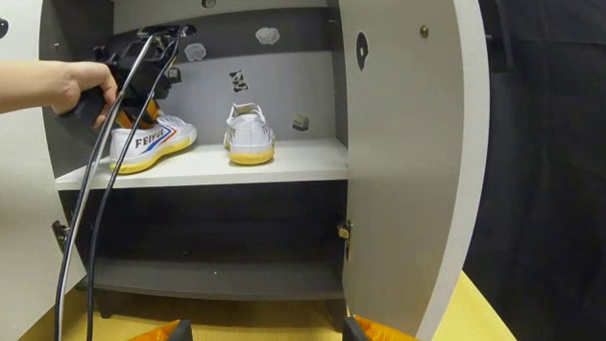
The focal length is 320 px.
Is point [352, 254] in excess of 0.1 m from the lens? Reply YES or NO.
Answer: YES
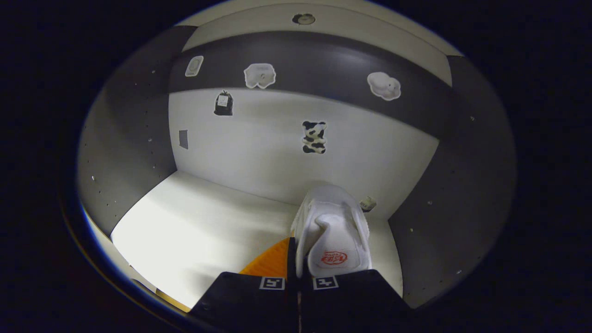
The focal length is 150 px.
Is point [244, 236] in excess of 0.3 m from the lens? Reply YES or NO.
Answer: NO
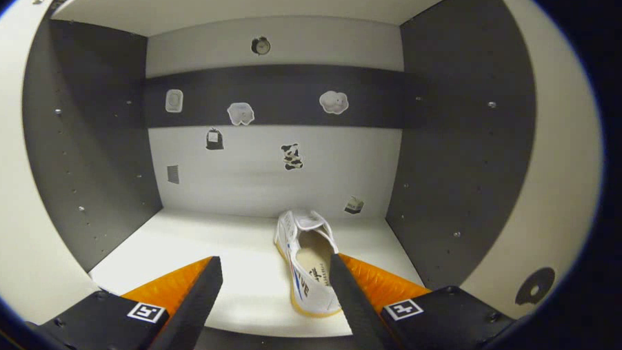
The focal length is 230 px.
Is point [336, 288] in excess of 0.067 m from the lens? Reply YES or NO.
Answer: YES
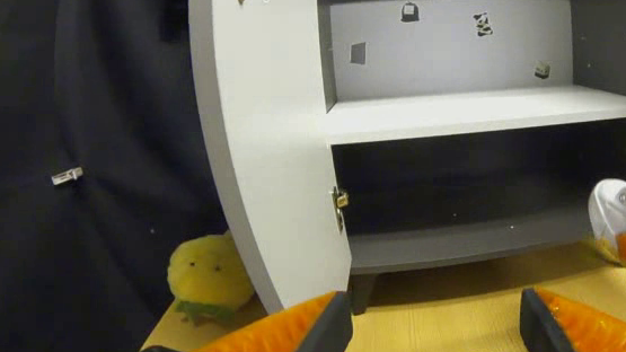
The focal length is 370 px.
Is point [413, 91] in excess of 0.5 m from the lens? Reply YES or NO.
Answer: YES
